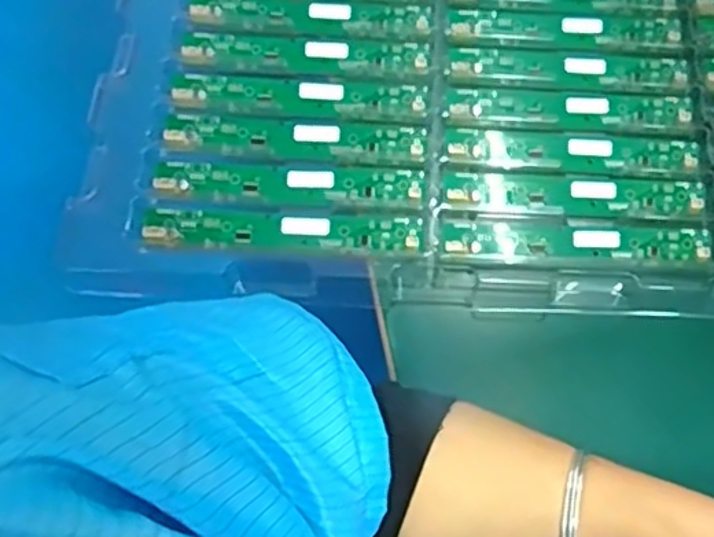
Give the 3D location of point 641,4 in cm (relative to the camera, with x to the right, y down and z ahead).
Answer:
(22.1, -20.4, 59.6)

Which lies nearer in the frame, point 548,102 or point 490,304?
point 490,304

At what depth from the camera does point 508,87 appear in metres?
0.568

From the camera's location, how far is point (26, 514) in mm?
197

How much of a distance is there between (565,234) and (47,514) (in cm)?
38.3

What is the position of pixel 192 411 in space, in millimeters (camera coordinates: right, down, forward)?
(-54, 49, 277)

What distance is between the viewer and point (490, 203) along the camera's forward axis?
1.711 ft

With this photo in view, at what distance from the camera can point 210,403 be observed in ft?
0.930

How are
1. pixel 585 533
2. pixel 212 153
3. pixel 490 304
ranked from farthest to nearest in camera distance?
pixel 212 153, pixel 490 304, pixel 585 533

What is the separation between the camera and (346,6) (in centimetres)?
61.2

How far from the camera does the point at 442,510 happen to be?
379mm

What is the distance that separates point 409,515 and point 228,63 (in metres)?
0.357

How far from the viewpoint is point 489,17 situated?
1.961 feet

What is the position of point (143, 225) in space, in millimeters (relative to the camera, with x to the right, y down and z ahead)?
(-131, -26, 525)

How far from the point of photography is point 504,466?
15.16 inches

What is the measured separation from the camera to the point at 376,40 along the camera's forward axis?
0.595m

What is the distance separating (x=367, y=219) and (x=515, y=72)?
16.3 centimetres

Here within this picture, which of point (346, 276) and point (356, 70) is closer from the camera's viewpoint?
point (346, 276)

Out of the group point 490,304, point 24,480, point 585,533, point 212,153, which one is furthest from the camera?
point 212,153

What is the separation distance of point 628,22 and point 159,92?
345 mm

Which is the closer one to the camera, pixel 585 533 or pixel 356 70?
pixel 585 533

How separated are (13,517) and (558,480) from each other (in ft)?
0.873

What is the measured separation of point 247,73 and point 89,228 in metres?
0.157
